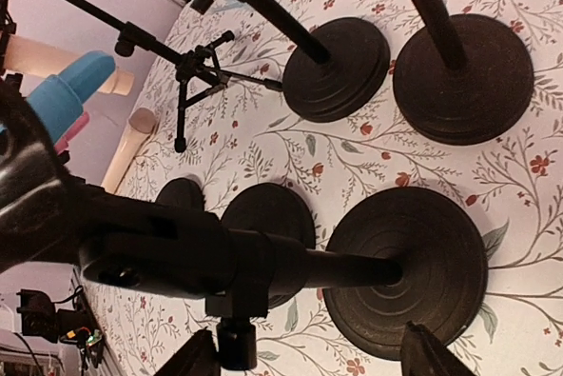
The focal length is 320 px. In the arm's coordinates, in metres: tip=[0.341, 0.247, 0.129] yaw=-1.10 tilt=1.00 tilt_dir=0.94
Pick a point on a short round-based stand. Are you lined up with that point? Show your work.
Short round-based stand: pixel (267, 208)
Spot straight below the gripper: (421, 320)
Offset right in the picture ≈ -0.117 m
Offset up in the picture ≈ 0.099 m
Picture right, in the arm's axes = (cos(yaw), sin(yaw)) = (cos(-1.10), sin(-1.10)) = (0.454, -0.891)
Picture up, in the arm's axes = (-sin(yaw), cos(yaw)) = (0.891, 0.454)
Move = offset right × picture right + offset up × picture up = -0.117 × (0.454, -0.891) + 0.099 × (0.891, 0.454) = (0.035, 0.149) m
Goal = tip + move = (0.341, 0.247) + (0.035, 0.149) = (0.376, 0.396) m
Length of the move = √(0.035² + 0.149²) = 0.153 m
Lined up (within 0.02 m)? 0.153 ≥ 0.02, so no
